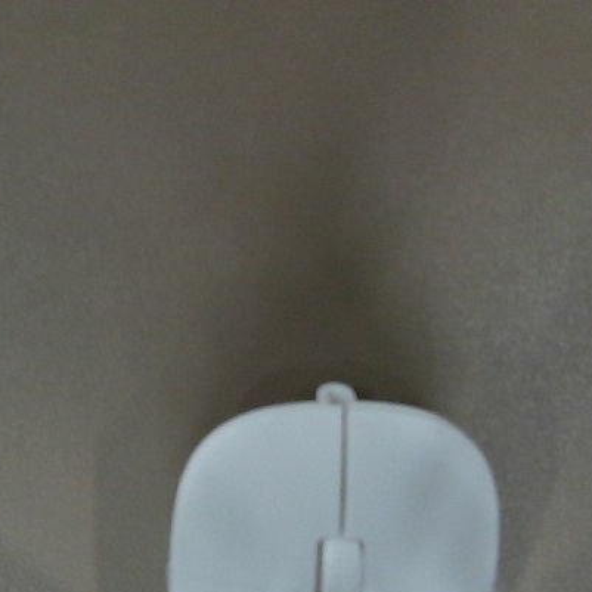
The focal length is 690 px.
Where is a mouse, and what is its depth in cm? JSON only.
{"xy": [334, 554], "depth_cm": 11.4}
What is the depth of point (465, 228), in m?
0.106
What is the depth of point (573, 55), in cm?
9.2
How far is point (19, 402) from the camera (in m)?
0.120
